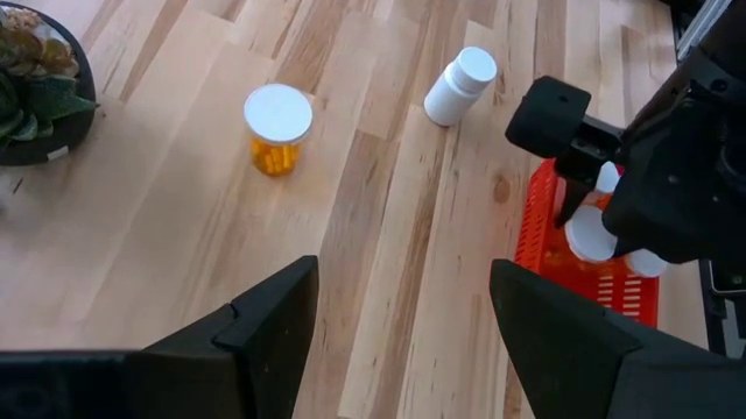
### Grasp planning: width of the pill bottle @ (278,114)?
I'd estimate 1.5 inches.

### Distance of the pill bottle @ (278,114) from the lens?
Roughly 10.0 inches from the viewpoint.

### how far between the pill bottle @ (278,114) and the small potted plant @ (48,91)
It comes to 4.9 inches.

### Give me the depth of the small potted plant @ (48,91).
About 8.1 inches.

